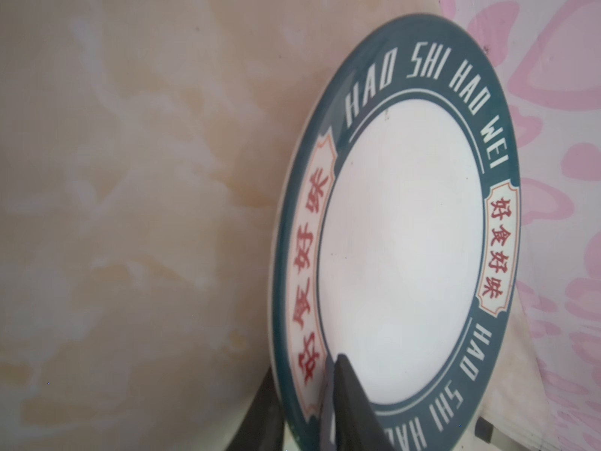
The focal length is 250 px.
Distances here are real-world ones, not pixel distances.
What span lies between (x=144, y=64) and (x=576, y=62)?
0.785ft

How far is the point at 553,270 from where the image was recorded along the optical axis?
266 mm

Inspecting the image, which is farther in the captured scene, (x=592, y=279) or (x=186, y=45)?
(x=592, y=279)

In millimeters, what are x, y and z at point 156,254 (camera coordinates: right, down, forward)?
(-41, 8, 74)

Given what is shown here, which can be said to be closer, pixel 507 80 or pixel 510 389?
pixel 507 80

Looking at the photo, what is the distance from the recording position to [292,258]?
0.217 ft

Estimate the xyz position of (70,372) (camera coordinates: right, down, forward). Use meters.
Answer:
(-0.057, 0.034, 0.065)

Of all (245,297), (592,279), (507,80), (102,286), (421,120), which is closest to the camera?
(102,286)

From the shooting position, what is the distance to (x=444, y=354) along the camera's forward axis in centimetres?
15.7

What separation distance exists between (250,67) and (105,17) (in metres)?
0.038

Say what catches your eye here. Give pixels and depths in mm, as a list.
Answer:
- navy-lettered plate [398, 254]: 126 mm

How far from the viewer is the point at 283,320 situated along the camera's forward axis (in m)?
0.065

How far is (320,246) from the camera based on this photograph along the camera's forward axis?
0.094 metres

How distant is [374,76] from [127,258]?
0.312 feet

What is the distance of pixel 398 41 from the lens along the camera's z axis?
0.090m

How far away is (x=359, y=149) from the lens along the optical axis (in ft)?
0.336

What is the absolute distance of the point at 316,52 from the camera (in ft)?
0.324

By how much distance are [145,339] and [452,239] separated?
164 mm
